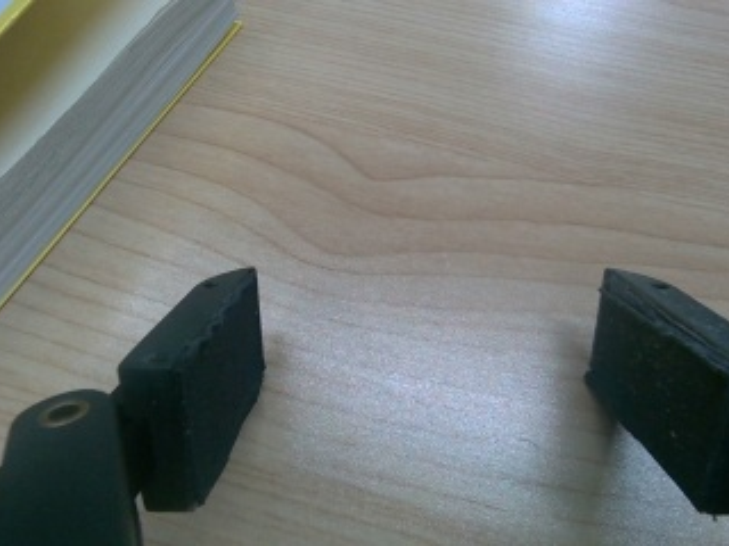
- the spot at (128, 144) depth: 14.0 cm.
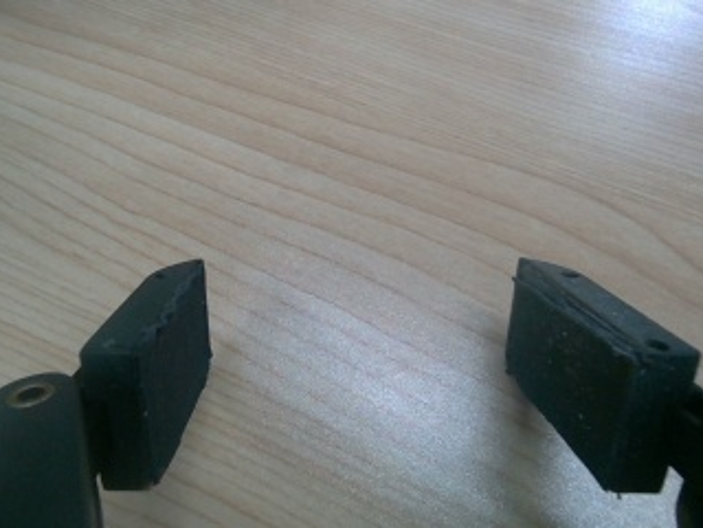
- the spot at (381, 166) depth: 13.9 cm.
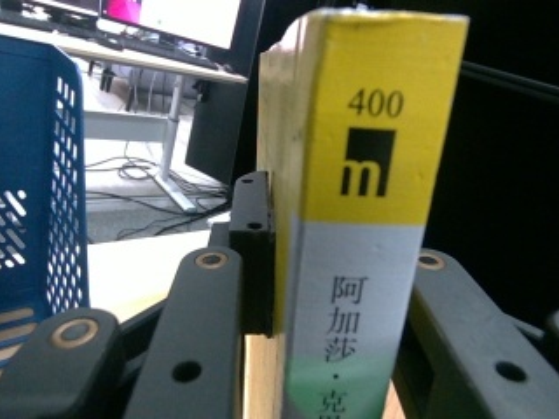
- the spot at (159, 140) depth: 213.1 cm.
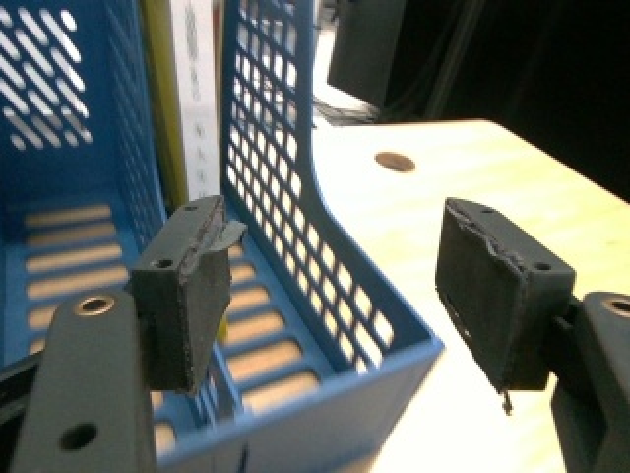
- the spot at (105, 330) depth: 6.6 cm.
